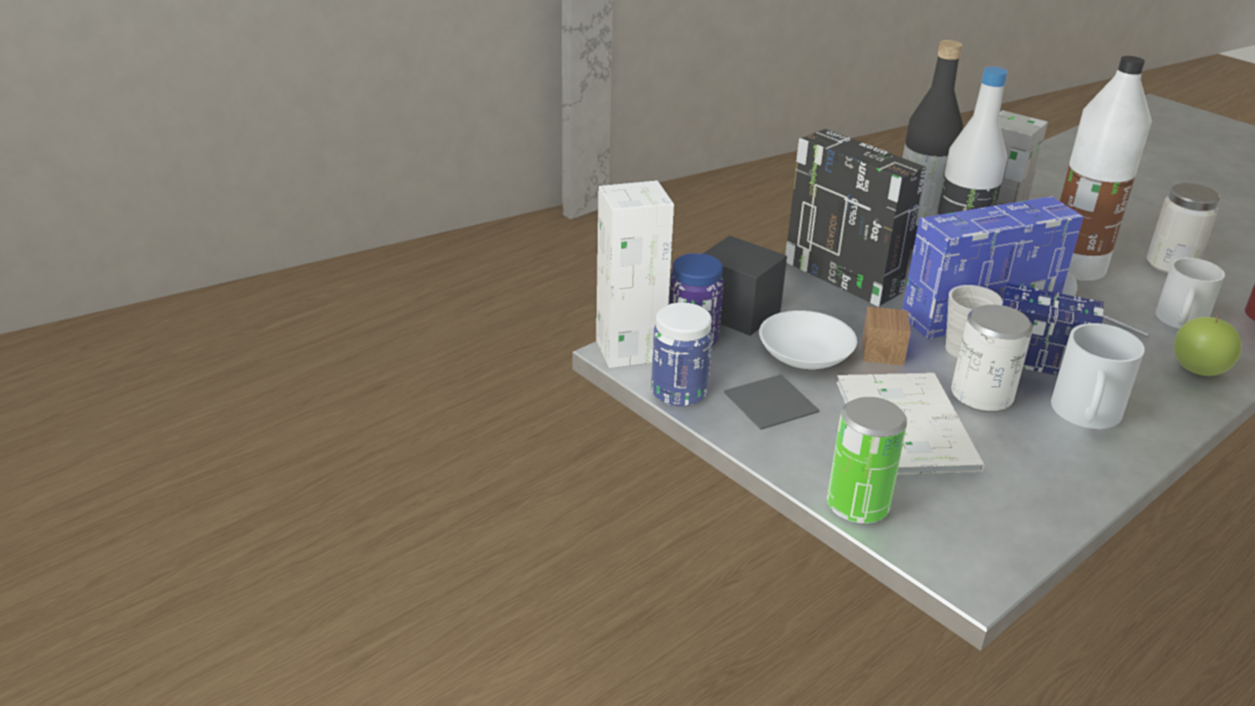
Q1. Which is closer: the jar located at (681, 354), the spot at (406, 355)? Tell me briefly.
A1. Going with the jar located at (681, 354).

Q2. The book located at (928, 422) closer than 10 feet to the lens? (yes/no)
A2. Yes.

Q3. How far off is the mug located at (1095, 378) from whoever took this picture? Tell me briefly.
A3. Close to 4.3 feet.

Q4. depth of the spot at (816, 350)
Tell me briefly.
A4. Around 4.8 feet.

